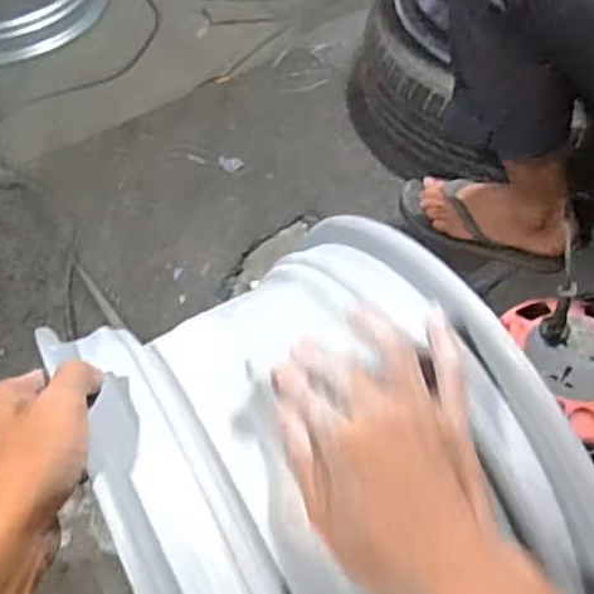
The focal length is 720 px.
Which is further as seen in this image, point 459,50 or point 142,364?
point 459,50

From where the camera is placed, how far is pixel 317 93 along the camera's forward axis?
1265 mm

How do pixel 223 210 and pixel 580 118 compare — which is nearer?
pixel 580 118

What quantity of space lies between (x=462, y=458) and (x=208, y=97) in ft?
3.404

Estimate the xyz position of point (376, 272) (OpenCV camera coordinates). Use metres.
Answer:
(0.053, -0.016, 0.476)

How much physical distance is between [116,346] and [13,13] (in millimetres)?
1100

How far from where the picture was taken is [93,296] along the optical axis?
3.237 feet

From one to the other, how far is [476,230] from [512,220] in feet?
0.171

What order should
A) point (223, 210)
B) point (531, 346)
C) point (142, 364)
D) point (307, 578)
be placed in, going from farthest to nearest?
1. point (223, 210)
2. point (531, 346)
3. point (142, 364)
4. point (307, 578)

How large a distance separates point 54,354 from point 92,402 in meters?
0.050

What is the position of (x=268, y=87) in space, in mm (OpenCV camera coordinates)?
(-49, -368, 1285)

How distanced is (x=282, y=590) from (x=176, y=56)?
3.767 feet

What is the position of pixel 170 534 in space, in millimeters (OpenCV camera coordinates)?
(-61, 115, 348)

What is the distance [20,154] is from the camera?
1149mm

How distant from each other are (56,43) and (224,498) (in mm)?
1196

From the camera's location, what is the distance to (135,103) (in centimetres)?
122.1

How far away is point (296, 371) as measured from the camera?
0.412 metres

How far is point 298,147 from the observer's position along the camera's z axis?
1.178 meters

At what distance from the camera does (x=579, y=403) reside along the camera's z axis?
2.594 ft

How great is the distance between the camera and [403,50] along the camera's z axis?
1040 mm

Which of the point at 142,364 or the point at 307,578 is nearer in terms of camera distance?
the point at 307,578

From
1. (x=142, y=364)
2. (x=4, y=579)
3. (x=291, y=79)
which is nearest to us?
(x=4, y=579)

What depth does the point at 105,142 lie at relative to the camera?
3.755 feet
